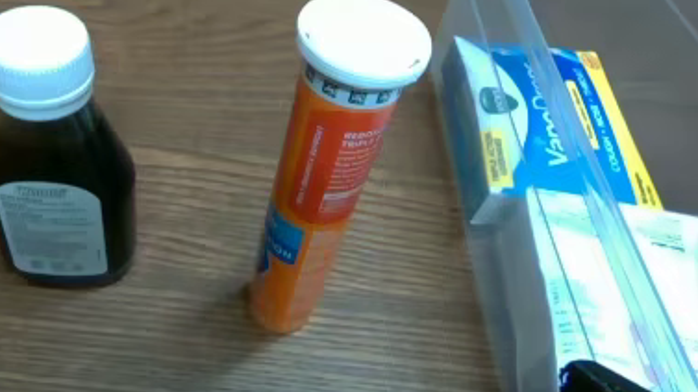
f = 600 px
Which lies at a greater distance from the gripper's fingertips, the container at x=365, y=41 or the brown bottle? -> The brown bottle.
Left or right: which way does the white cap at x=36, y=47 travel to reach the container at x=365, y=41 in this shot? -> Right.
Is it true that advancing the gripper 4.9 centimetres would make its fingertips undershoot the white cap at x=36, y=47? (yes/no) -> Yes.
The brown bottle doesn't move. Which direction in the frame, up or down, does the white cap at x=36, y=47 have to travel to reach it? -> Down.
